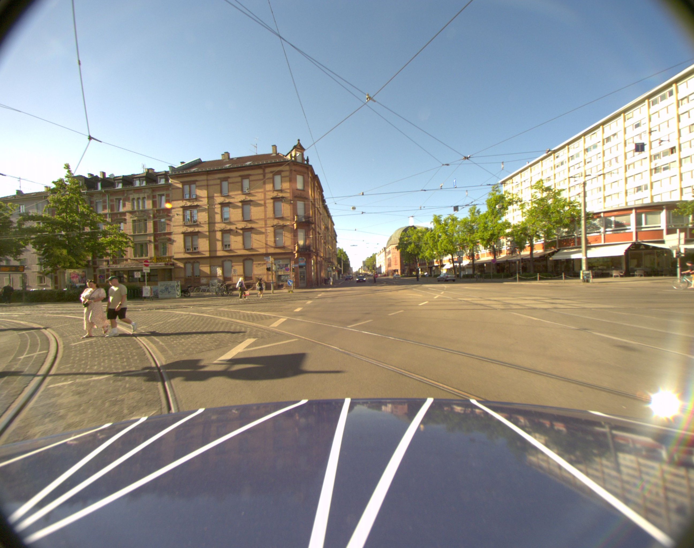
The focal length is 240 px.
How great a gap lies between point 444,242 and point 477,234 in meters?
9.14

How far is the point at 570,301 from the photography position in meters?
7.79

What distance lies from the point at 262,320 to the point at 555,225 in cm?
3628

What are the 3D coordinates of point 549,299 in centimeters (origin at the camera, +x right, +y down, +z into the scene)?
(679, 77, 824)

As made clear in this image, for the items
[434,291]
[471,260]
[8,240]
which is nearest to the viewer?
[434,291]

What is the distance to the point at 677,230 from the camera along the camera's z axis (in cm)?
2188

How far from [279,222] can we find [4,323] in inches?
947

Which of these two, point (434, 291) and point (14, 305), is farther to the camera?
point (14, 305)

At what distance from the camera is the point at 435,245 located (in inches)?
2648

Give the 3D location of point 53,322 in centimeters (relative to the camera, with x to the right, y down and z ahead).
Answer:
(-1244, 191, 1030)

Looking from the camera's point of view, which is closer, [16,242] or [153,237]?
[16,242]

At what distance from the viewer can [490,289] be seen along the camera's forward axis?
11.6 meters

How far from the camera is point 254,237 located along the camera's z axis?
32.7 m

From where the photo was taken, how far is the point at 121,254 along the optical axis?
36.7 meters

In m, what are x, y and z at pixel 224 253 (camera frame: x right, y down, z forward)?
(-17.03, -3.16, 33.45)

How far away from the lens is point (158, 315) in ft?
37.0

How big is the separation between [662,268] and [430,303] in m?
37.2

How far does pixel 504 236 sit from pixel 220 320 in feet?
166

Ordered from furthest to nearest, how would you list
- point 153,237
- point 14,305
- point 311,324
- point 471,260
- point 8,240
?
point 471,260
point 153,237
point 8,240
point 14,305
point 311,324

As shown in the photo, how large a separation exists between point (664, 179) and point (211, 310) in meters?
83.1

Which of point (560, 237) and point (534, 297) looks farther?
point (560, 237)

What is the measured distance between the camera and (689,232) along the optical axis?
26.3m

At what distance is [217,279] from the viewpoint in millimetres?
33218
